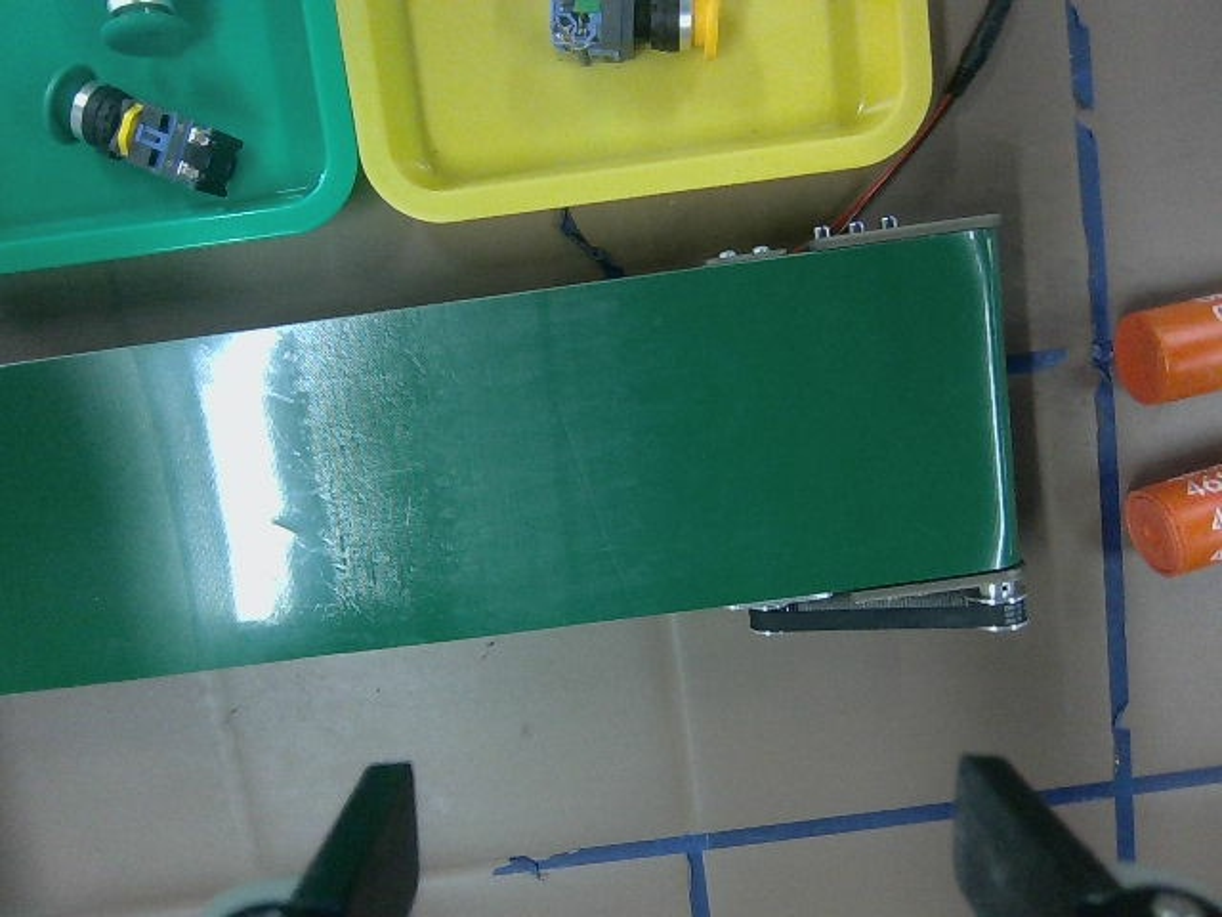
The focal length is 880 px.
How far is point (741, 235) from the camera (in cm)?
44.6
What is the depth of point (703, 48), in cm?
42.3
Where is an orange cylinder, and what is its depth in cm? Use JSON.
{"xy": [1169, 344], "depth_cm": 42.8}
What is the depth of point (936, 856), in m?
0.50
